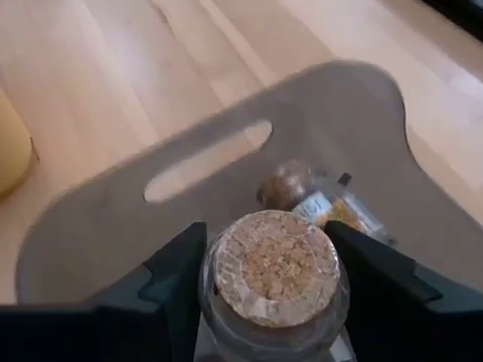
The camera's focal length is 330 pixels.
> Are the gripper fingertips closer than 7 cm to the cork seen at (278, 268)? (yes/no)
yes
